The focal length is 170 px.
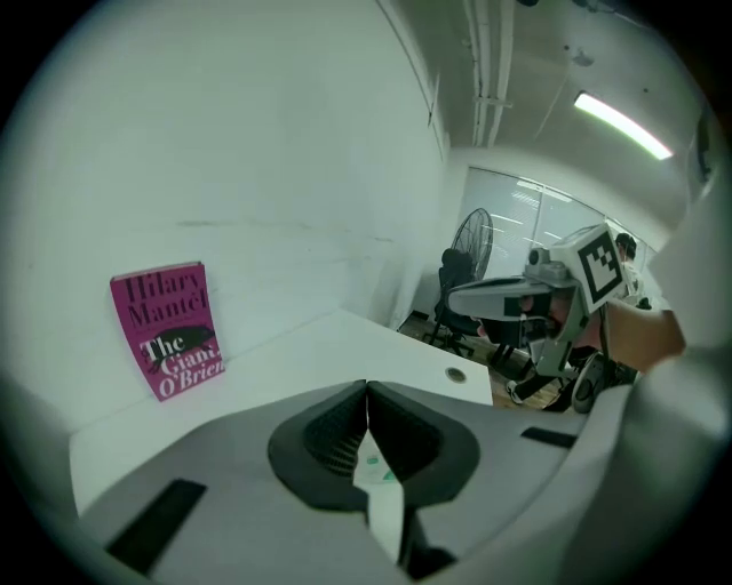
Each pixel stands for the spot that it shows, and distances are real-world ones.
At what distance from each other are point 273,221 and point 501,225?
265.4cm

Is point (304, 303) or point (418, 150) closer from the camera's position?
point (304, 303)

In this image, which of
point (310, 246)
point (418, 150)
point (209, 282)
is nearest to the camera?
point (209, 282)

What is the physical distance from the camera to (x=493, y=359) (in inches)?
68.46

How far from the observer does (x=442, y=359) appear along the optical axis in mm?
506

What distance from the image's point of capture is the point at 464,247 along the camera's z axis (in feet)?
3.879

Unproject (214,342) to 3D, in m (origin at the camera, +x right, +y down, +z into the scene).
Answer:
(-0.306, 0.100, 0.275)

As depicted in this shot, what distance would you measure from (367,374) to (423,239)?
167.1cm

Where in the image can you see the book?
(167, 330)

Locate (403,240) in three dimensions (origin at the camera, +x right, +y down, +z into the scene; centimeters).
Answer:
(26.6, -37.8, 119.4)

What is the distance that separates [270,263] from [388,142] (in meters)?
0.740

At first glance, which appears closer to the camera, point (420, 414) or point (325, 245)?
point (420, 414)

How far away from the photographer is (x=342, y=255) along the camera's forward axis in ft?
2.069

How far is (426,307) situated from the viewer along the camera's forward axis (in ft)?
8.472

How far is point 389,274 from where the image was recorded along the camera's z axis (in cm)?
116.1

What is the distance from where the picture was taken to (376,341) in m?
0.549

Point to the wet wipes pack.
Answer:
(381, 488)

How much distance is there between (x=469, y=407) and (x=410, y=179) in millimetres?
1227

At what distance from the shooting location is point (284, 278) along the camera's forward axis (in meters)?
0.429
